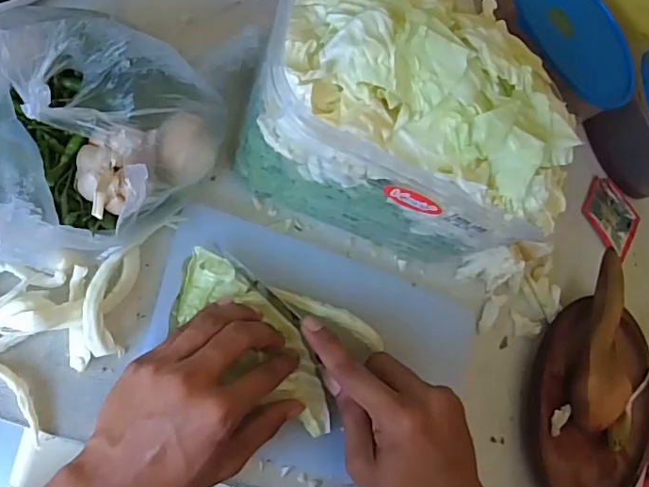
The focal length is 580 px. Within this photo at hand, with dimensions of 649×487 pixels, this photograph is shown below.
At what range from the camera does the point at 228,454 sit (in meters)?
0.31

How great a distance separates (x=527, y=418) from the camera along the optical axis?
0.46 meters

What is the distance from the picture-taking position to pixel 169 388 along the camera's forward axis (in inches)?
11.53

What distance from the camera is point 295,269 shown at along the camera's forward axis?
38.8 centimetres

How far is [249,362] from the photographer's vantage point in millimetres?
352

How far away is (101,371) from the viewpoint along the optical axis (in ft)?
1.08
